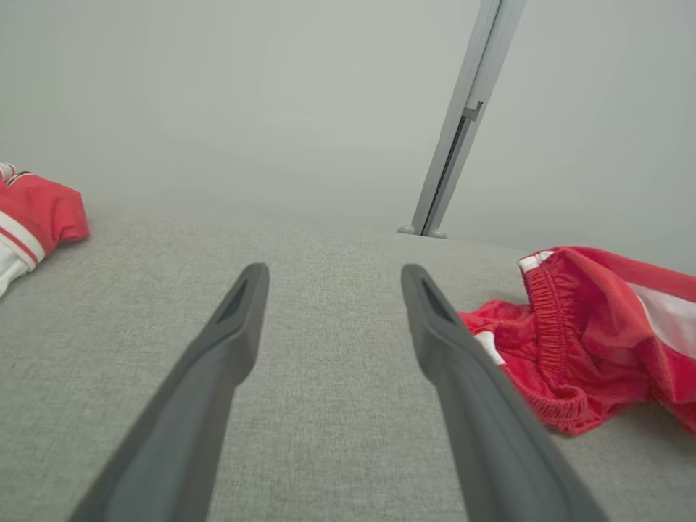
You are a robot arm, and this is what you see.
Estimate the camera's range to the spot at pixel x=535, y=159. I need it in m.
0.694 m
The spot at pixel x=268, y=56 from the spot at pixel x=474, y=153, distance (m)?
0.415 m
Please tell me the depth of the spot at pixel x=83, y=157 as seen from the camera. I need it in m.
0.640 m
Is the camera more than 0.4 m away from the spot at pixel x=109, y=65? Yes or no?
Yes
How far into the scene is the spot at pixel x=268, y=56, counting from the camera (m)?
0.569 m
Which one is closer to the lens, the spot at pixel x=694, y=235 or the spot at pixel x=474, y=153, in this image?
The spot at pixel x=474, y=153
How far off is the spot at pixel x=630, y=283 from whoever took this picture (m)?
0.250 m
